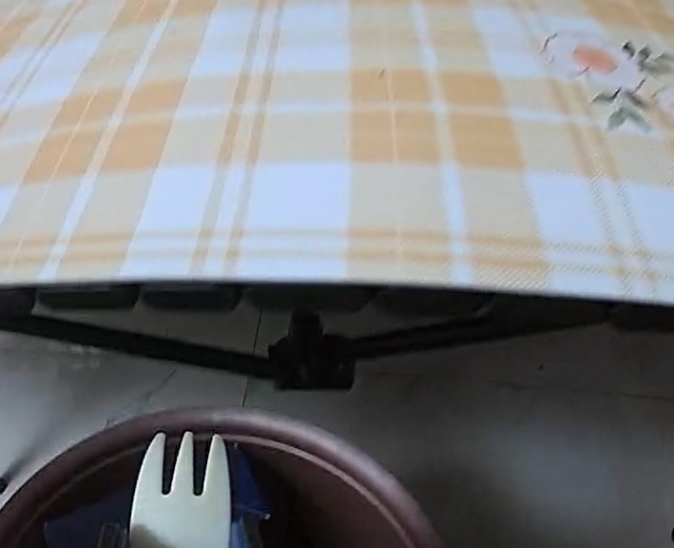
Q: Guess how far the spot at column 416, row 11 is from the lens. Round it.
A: 9 inches
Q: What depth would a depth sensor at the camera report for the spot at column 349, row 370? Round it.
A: 13 inches
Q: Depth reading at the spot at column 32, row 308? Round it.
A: 6 inches
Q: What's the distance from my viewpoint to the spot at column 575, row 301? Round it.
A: 5 inches
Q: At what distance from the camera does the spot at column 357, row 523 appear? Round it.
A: 11 inches
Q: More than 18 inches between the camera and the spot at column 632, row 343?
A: yes
